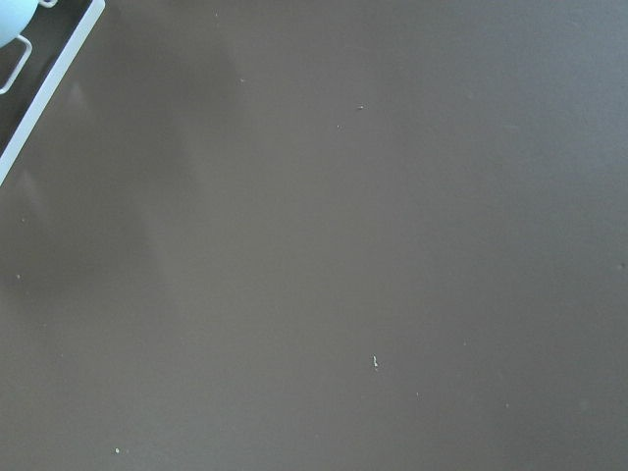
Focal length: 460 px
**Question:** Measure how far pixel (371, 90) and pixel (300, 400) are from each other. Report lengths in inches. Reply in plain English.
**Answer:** Just about 9.4 inches.

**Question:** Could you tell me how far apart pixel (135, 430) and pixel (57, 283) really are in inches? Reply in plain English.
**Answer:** About 5.0 inches, straight-line.

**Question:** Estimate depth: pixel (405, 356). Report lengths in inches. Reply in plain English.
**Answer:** 13.6 inches or so.

